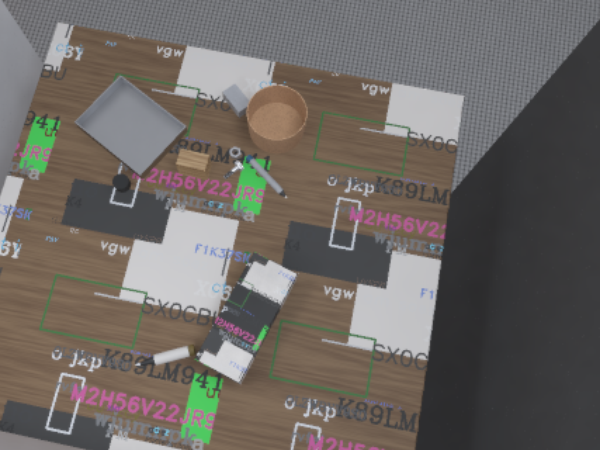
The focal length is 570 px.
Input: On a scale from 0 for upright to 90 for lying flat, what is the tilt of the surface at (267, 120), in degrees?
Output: 90 degrees
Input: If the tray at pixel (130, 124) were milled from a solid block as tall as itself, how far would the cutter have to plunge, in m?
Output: 0.02 m
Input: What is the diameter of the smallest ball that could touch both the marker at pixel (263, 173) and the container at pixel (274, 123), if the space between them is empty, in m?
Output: 0.02 m
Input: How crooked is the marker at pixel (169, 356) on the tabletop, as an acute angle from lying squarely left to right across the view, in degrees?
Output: 16 degrees
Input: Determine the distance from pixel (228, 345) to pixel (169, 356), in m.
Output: 0.11 m
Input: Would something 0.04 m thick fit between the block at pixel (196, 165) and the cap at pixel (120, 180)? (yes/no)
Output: yes
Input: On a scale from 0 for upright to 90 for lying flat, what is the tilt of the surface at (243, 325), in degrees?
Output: 90 degrees
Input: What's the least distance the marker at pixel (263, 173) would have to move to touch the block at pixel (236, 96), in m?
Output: 0.08 m
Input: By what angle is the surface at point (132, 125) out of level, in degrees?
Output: 0 degrees
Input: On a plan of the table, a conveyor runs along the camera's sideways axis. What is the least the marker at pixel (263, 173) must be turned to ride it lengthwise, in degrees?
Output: 48 degrees
